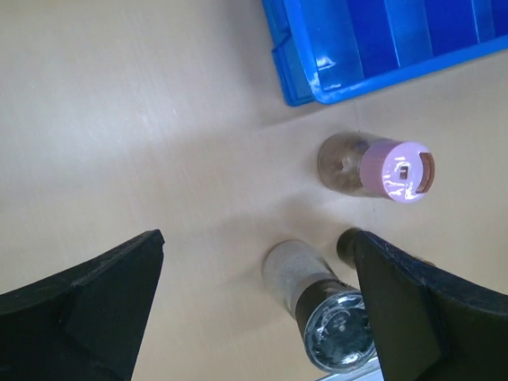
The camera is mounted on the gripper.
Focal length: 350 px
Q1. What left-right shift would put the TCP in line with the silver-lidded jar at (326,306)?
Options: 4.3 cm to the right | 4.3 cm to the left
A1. 4.3 cm to the right

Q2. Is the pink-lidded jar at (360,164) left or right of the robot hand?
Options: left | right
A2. right

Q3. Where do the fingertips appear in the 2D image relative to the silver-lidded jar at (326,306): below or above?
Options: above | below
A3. above

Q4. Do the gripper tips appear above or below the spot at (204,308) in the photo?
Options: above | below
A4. above

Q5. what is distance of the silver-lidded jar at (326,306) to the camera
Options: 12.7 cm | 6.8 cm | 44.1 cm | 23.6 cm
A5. 23.6 cm

